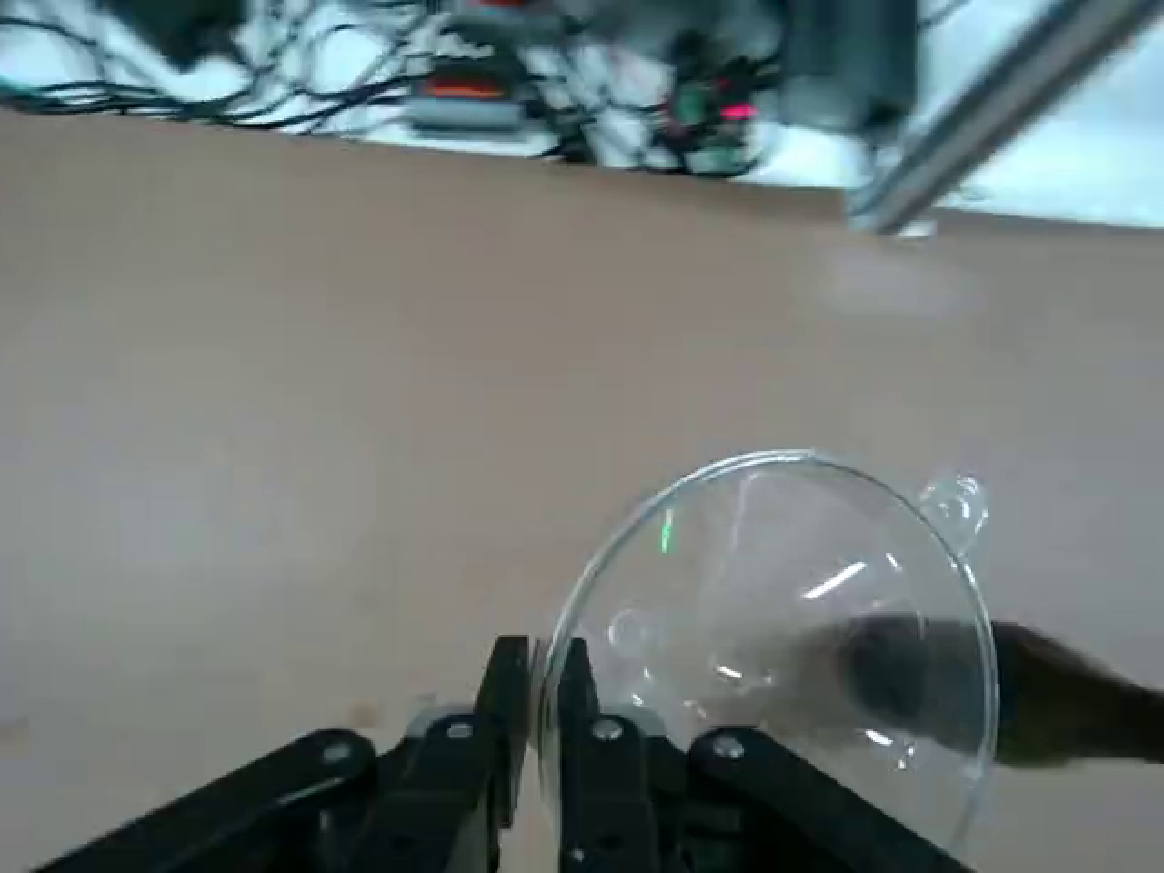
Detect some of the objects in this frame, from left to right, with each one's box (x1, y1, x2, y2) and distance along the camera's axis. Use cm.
1. gray electronic device: [404, 58, 526, 140]; 58.6 cm
2. dark brown bottle: [835, 615, 1164, 768]; 35.8 cm
3. metal pole: [848, 0, 1164, 235]; 37.5 cm

